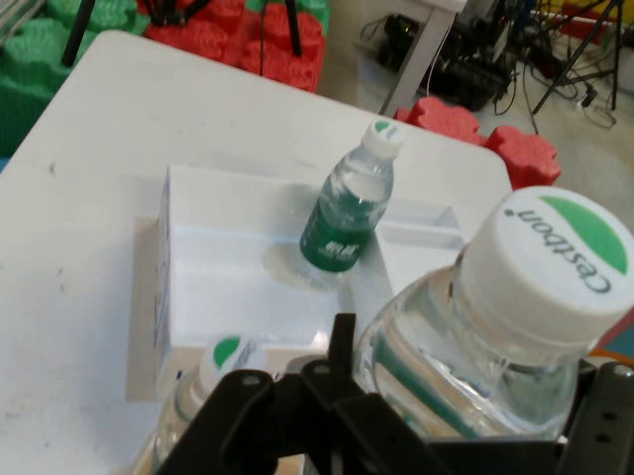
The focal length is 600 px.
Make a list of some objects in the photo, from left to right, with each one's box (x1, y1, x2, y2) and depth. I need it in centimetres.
1. green plastic block: [0, 74, 53, 156], 82.8 cm
2. green plastic block: [0, 18, 95, 92], 80.4 cm
3. green plastic block: [128, 14, 151, 36], 100.8 cm
4. white box: [155, 165, 393, 397], 59.9 cm
5. red plastic block: [393, 108, 411, 122], 107.4 cm
6. red plastic block: [406, 97, 481, 145], 101.5 cm
7. red plastic block: [484, 126, 562, 190], 101.5 cm
8. red plastic block: [561, 2, 616, 45], 281.5 cm

